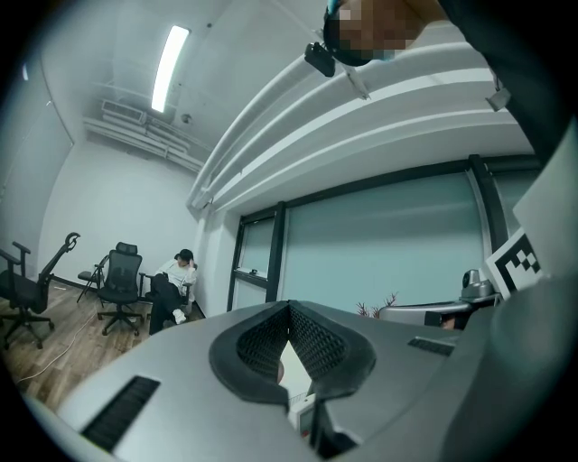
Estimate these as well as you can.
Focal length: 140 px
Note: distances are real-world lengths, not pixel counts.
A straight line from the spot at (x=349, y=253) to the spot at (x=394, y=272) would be 332 mm long.
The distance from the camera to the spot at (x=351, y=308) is 833 mm.
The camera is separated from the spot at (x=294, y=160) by 1107 mm.
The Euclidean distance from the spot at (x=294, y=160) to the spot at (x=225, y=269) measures 1734 mm.
